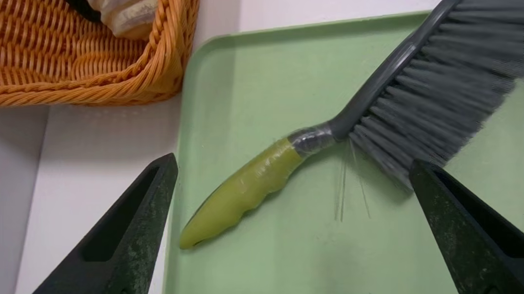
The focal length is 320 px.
| true width of the green handle | 2.7 centimeters. |
| approx. length of the green handle | 11.3 centimeters. |
| camera-nearest of the brush located at (428, 98) and the orange basket | The brush. |
| range to the green handle | 22.5 centimeters. |
